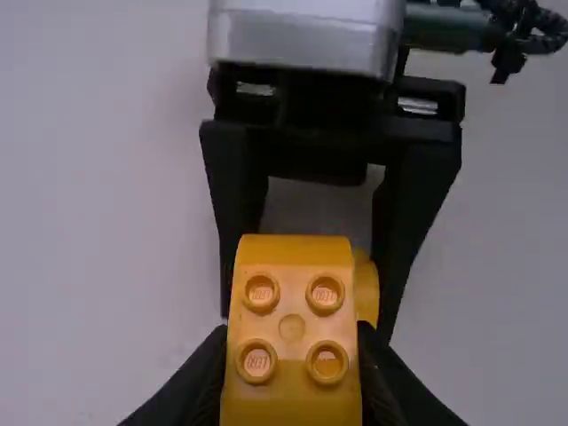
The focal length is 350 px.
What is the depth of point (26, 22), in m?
0.30
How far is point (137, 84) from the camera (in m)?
0.26
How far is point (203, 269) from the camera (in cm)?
17.5
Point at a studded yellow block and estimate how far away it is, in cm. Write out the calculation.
Location: (293, 361)
Endpoints: (229, 326), (356, 338)
Apparent span = sqrt((356 - 229)^2 + (338 - 326)^2) = 128 px
True span: about 3.1 cm
Depth = focal length * true span / apparent span = 350 * 3.1 / 128 = 8.5 cm
